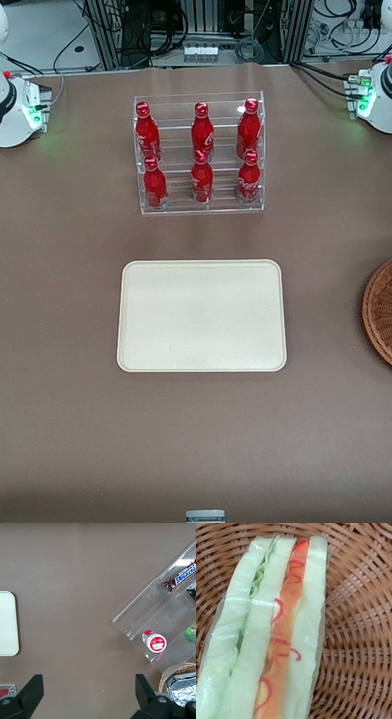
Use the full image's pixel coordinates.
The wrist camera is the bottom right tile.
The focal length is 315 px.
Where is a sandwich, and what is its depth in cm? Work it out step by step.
Location: (260, 668)
Edges: (200, 671), (311, 699)
Size in pixels = √((311 - 200)² + (699 - 671)²) = 114 px
True size ≈ 5.1 cm
Distance from the camera = focal length · true size / size in pixels = 315 · 5.1 / 114 = 14.1 cm
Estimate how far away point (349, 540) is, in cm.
20.0
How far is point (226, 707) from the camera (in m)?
0.13
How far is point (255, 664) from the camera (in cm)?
14.1
